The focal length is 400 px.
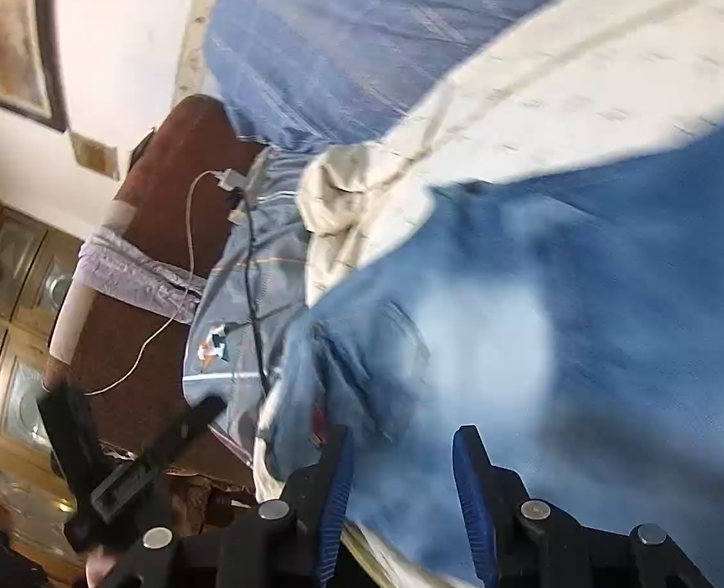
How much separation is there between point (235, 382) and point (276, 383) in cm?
7.6

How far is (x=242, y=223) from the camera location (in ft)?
2.443

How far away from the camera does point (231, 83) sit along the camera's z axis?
0.678 meters

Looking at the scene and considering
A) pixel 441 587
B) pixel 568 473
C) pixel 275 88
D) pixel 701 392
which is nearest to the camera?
pixel 701 392

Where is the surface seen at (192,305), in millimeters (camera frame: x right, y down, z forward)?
(-413, 22, 896)

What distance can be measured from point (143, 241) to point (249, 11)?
62.4cm

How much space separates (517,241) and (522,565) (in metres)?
0.180

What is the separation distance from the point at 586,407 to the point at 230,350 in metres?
0.513

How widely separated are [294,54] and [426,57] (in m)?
0.233

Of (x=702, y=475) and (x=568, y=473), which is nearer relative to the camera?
(x=702, y=475)

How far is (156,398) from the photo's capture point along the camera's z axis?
0.845 m

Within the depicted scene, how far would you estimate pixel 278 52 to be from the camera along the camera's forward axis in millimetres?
560

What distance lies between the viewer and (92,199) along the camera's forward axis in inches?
77.51

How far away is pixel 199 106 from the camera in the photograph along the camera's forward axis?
1.061 meters

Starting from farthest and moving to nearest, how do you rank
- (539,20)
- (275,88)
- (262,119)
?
(262,119)
(275,88)
(539,20)

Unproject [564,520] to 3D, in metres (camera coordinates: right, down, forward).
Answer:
(0.042, 0.047, 0.064)

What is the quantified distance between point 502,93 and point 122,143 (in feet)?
5.481

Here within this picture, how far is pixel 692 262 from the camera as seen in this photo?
4.44 inches

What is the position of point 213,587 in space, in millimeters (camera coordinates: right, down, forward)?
(-32, 59, 60)

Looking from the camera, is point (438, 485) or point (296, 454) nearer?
point (438, 485)

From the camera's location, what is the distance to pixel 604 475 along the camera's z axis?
117mm

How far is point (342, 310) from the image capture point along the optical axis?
1.090 ft

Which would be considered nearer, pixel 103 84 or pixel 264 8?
pixel 264 8
